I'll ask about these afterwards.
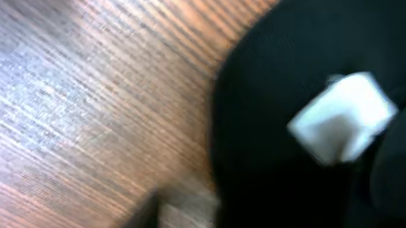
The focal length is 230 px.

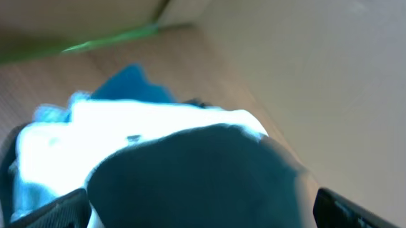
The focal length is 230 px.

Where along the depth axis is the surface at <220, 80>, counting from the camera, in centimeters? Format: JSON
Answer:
{"answer_cm": 48.1}
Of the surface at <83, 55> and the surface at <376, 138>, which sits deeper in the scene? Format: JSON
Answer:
{"answer": "surface at <376, 138>"}
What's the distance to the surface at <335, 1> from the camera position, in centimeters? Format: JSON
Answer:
{"answer_cm": 35.9}
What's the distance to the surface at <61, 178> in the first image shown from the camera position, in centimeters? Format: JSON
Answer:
{"answer_cm": 10.0}
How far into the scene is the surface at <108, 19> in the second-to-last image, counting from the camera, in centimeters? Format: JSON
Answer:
{"answer_cm": 8.1}
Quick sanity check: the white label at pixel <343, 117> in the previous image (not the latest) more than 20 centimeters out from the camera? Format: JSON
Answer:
{"answer": false}
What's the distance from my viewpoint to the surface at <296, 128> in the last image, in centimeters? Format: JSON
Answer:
{"answer_cm": 48.2}
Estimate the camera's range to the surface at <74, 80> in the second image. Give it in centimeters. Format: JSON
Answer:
{"answer_cm": 31.1}
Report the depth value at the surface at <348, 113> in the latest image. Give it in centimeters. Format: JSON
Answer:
{"answer_cm": 40.8}
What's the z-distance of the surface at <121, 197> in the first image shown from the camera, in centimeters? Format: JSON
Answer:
{"answer_cm": 10.3}
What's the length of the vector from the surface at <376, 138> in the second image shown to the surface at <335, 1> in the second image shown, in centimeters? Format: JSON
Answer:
{"answer_cm": 23.9}
